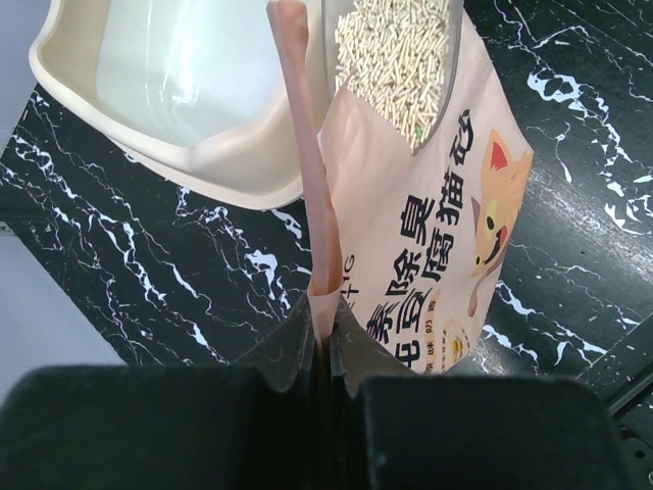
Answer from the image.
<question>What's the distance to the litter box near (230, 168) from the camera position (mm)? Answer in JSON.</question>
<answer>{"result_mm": 281}</answer>
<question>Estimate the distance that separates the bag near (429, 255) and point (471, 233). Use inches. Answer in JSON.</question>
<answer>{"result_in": 1.7}</answer>
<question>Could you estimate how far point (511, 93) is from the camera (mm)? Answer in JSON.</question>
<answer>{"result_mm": 345}</answer>
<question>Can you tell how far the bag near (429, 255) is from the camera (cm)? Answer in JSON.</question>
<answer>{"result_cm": 19.7}</answer>
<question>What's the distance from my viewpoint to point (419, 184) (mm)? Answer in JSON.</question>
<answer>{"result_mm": 177}</answer>
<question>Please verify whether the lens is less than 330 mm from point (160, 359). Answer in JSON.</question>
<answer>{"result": false}</answer>
